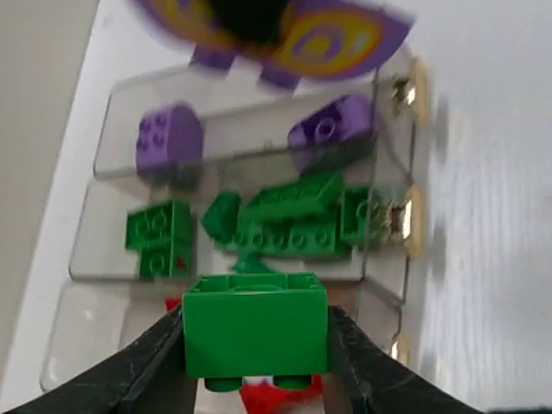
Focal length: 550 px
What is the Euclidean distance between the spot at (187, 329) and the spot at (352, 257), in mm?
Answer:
Roughly 230 millimetres in a straight line.
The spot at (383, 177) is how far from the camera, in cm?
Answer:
29.0 centimetres or so.
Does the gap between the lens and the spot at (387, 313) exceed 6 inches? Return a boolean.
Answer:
true
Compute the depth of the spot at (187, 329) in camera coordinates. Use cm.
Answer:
Depth: 12.0 centimetres.
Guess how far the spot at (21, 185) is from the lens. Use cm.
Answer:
It's 50.8 centimetres away.
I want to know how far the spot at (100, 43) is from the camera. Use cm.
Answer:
I'd estimate 57.8 centimetres.
